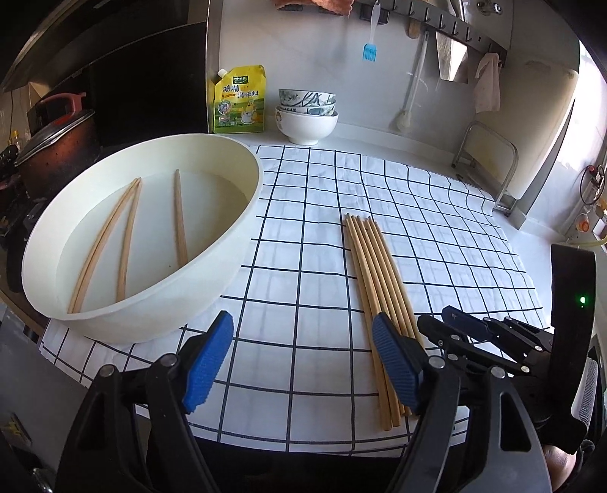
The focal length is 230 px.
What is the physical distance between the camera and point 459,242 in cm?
30.0

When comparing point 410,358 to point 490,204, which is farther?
point 490,204

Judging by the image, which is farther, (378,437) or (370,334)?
(370,334)

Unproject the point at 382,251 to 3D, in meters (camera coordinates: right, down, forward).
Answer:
(0.092, -0.004, 0.257)

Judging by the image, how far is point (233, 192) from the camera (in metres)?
0.271

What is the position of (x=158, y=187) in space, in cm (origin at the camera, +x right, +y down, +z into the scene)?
(-20.1, -9.3, 26.8)

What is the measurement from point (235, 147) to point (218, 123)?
12.55 inches

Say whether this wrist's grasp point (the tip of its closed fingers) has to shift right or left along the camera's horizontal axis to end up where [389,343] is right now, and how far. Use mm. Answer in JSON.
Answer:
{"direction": "right", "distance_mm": 38}

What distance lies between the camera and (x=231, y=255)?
166mm

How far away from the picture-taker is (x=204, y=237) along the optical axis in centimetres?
21.5

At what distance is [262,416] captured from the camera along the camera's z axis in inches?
5.27

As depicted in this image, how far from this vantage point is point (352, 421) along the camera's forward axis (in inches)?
5.37

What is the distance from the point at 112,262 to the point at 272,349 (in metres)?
0.183

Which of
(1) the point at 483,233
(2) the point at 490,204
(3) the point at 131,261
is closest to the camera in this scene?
(3) the point at 131,261

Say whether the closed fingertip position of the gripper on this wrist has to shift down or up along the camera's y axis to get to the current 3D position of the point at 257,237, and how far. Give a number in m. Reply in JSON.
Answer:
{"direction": "up", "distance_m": 0.054}

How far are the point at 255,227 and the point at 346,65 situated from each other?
1.498 feet

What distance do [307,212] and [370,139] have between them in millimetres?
376

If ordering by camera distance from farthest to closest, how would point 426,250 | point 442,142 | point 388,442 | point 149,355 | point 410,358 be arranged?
point 442,142, point 426,250, point 149,355, point 388,442, point 410,358

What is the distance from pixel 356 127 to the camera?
51.2 cm

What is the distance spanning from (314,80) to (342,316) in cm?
52.0

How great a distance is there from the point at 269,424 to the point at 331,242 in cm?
19.4

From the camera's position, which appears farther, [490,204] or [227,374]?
[490,204]

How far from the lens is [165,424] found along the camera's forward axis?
0.139 ft

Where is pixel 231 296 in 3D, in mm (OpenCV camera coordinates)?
(-65, 39, 202)

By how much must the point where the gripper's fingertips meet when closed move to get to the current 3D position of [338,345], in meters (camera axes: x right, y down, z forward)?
(0.030, 0.041, 0.051)

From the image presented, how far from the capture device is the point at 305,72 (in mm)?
420

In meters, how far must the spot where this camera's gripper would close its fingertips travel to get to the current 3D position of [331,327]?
0.072
